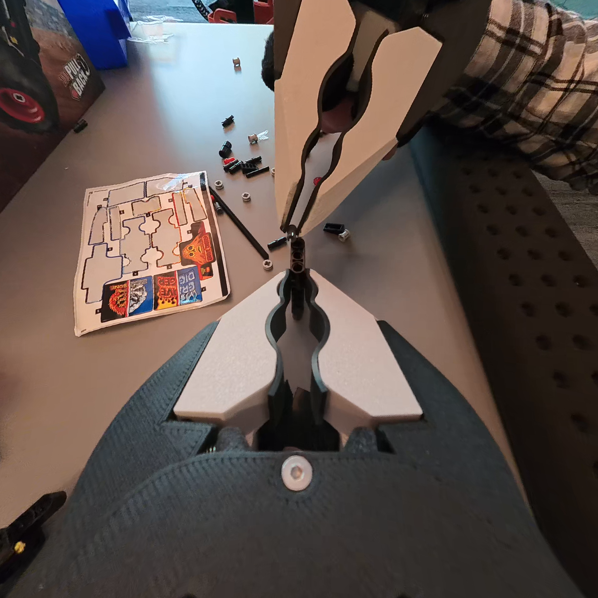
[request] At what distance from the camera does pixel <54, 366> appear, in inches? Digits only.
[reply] 6.2
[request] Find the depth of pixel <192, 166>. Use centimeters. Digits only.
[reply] 24.3
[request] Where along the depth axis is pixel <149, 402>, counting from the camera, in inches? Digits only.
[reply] 2.6
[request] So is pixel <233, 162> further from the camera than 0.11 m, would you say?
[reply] yes
